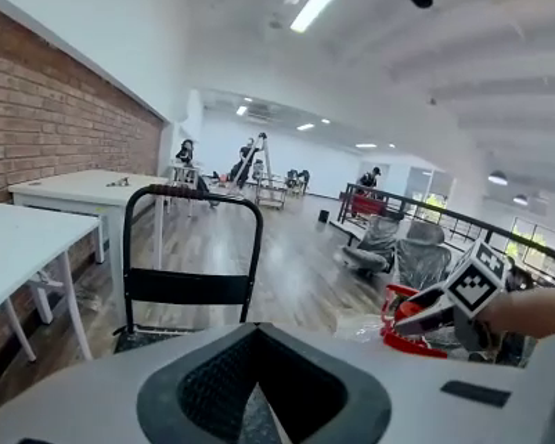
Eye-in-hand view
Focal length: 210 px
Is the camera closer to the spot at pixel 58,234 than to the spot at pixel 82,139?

yes

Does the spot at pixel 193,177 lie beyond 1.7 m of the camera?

yes

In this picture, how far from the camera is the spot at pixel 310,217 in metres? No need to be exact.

roughly 4.8 m

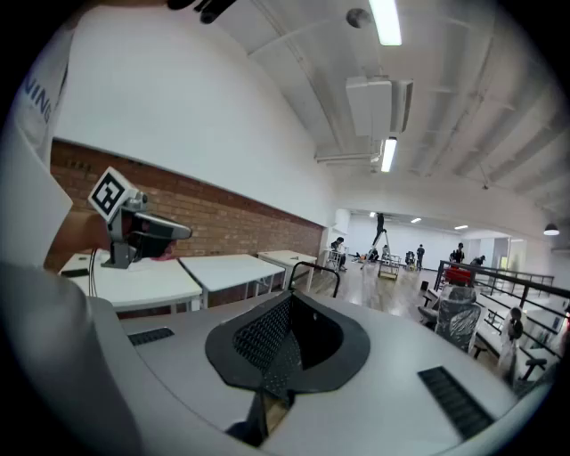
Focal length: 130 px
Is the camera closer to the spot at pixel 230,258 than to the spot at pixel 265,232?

yes

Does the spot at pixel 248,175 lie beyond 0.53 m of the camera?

yes

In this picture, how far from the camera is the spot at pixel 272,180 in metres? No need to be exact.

roughly 1.6 m

